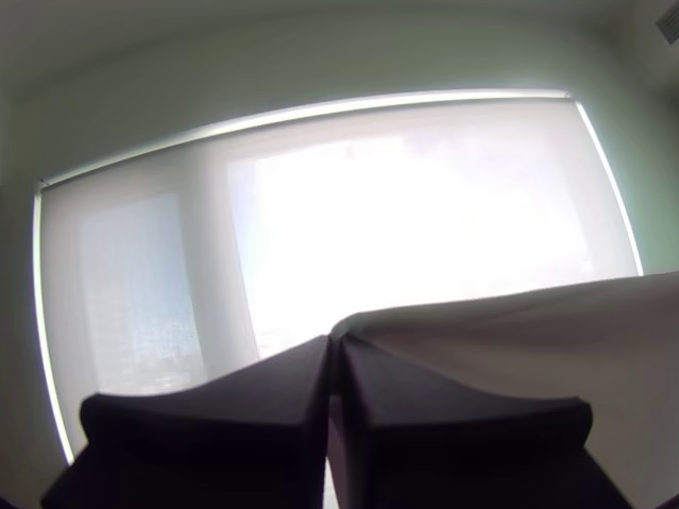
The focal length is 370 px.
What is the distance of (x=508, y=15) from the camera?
3.695 feet

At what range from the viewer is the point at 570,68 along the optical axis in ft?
3.636

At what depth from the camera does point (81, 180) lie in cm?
91.0

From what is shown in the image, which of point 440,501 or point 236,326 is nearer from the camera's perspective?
point 440,501

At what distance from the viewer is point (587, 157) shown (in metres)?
1.054

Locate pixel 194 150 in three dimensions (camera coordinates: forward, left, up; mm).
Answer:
(949, 407, 293)

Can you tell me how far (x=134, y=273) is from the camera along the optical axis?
87.7 centimetres

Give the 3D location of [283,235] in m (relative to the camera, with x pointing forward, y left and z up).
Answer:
(0.922, 0.142, 0.048)

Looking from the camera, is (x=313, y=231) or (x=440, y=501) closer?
(x=440, y=501)

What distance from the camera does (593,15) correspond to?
1116 millimetres

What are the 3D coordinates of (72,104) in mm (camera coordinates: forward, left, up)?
(915, 895, 502)

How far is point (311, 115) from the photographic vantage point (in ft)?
3.235

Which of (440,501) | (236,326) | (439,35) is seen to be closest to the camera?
(440,501)

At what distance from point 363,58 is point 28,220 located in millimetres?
1191

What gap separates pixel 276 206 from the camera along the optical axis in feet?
3.063

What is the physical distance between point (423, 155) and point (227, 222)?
1.855 ft

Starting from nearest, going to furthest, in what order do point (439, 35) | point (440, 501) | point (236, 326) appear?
point (440, 501), point (236, 326), point (439, 35)

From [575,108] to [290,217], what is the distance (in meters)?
1.120

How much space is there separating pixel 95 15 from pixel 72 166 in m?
0.488

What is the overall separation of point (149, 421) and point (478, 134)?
1.146 meters

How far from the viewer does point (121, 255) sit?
88.2 centimetres

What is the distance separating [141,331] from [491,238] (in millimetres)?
979
